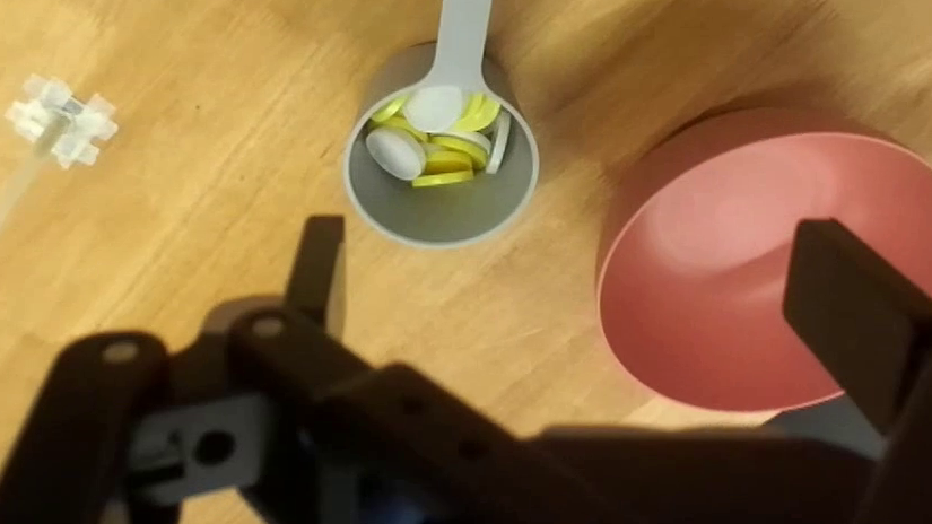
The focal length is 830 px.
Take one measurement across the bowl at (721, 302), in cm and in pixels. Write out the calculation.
Actual size: about 16.5 cm
Opposite edges: (627, 371), (896, 145)
Size in pixels = sqrt((896 - 627)^2 + (371 - 145)^2) = 351 px
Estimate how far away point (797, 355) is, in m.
0.440
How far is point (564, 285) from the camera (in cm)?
47.2
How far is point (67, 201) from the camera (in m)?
0.443
